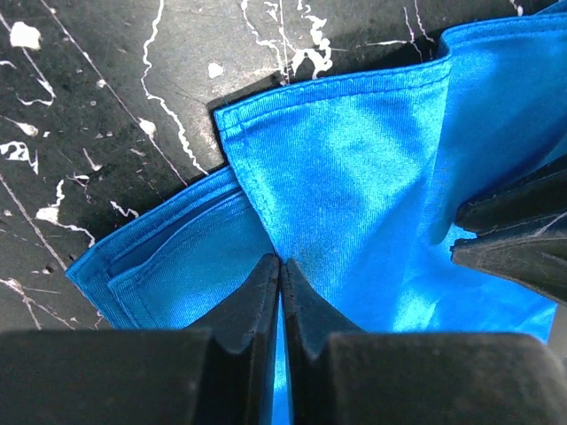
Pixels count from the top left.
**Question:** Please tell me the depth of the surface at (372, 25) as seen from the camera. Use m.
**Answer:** 0.132 meters.

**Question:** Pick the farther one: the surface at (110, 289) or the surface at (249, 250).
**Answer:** The surface at (249, 250).

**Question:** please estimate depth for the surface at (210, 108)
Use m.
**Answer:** 0.121 meters.

